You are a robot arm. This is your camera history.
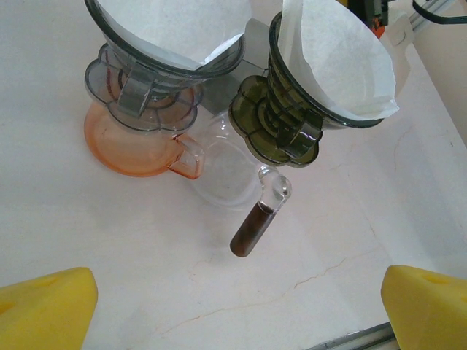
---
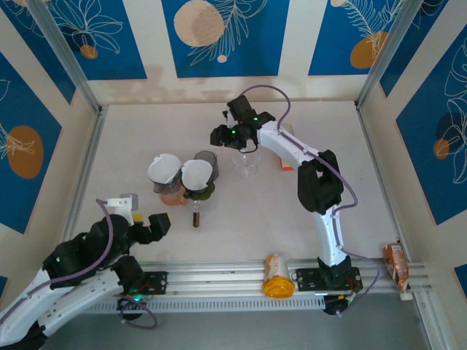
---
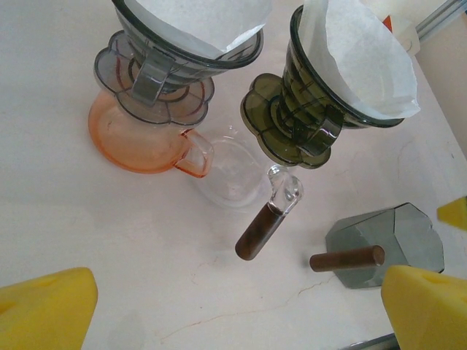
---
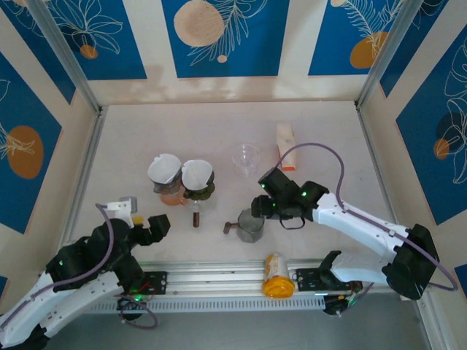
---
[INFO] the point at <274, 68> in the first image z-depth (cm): 19.2
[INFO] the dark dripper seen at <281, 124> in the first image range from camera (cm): 22.0
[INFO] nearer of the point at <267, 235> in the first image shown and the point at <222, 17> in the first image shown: point at <222, 17> in the first image shown
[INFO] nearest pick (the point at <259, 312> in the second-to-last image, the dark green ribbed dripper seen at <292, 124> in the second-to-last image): dark green ribbed dripper seen at <292, 124> in the second-to-last image
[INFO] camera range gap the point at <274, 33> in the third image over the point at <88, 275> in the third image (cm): 41.7
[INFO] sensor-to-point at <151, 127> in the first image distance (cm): 22.7
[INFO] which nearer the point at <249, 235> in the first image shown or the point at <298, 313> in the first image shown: point at <249, 235> in the first image shown
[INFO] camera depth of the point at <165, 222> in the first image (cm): 29.4
